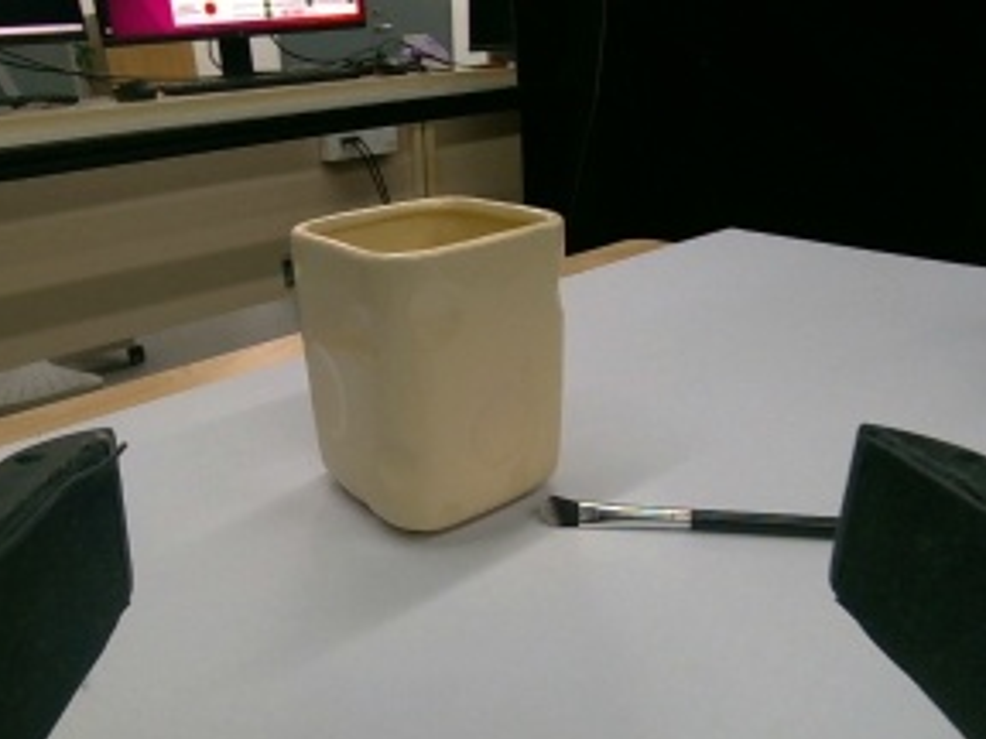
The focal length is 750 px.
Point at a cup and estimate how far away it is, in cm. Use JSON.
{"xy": [433, 360], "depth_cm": 24.5}
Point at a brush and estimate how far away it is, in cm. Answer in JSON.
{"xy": [693, 518], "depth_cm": 27.3}
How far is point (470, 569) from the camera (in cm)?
26.3
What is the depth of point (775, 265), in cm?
56.6
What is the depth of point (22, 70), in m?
1.751
